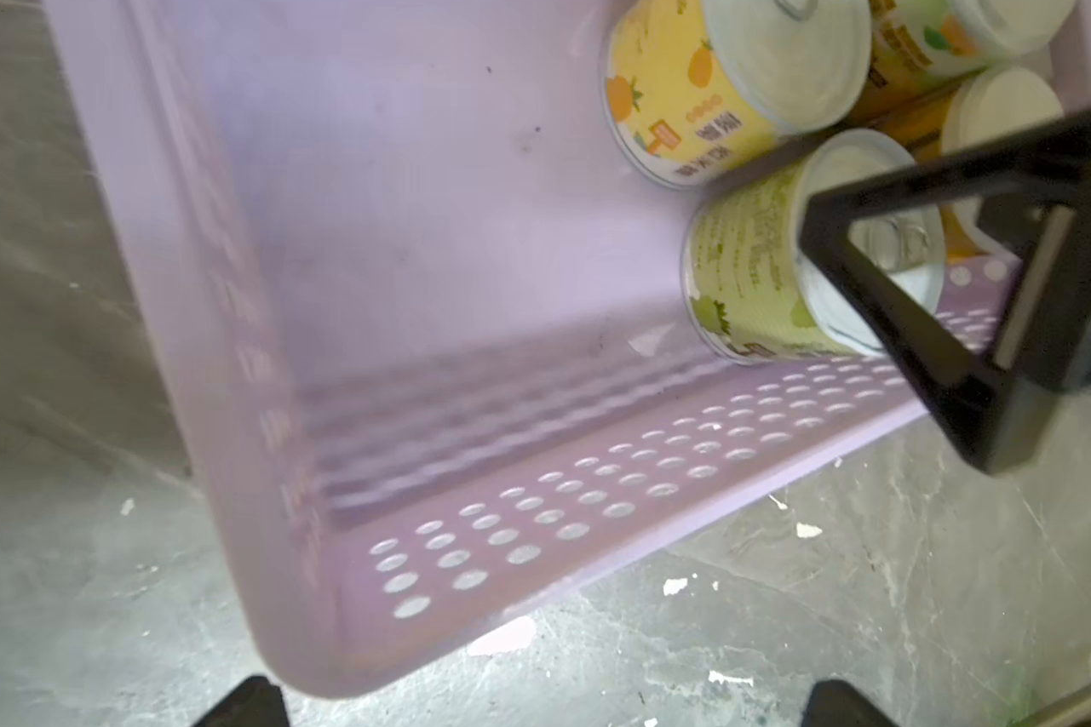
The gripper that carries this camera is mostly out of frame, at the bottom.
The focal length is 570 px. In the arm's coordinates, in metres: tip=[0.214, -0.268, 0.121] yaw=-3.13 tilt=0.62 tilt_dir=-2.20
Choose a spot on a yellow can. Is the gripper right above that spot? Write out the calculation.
Yellow can: pixel (739, 47)
Spot straight below the gripper: (485, 645)
Offset right in the image ≈ 0.092 m
Offset up in the image ≈ 0.153 m
Image right, in the arm's axes = (cos(yaw), sin(yaw)) = (cos(-3.13), sin(-3.13)) = (-1.000, -0.012)
Image up, in the arm's axes = (-sin(yaw), cos(yaw)) = (0.012, -1.000)
Move = offset right × image right + offset up × image up = 0.092 × (-1.000, -0.012) + 0.153 × (0.012, -1.000) = (-0.090, -0.154) m
Goal = tip + move = (0.214, -0.268) + (-0.090, -0.154) = (0.124, -0.422) m
Length of the move = √((-0.090)² + (-0.154)²) = 0.178 m
Lined up (within 0.02 m)? 0.178 ≥ 0.02, so no
